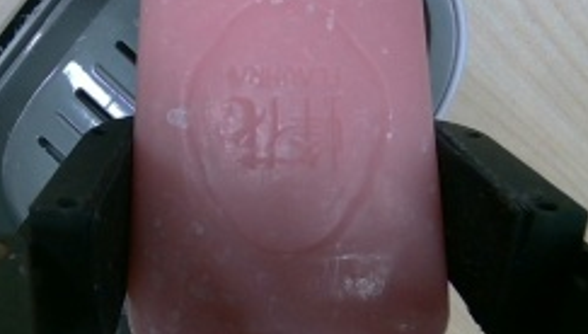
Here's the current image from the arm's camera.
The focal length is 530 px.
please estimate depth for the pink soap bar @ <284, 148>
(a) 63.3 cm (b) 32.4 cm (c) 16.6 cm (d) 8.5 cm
d

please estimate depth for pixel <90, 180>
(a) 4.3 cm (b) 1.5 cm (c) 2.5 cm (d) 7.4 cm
d

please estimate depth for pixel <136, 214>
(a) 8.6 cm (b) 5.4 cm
a

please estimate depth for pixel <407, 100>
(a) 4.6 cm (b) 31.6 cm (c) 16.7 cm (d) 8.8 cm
d

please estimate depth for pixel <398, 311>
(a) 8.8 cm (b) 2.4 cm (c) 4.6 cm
a

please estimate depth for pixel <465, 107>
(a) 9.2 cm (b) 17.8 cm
b

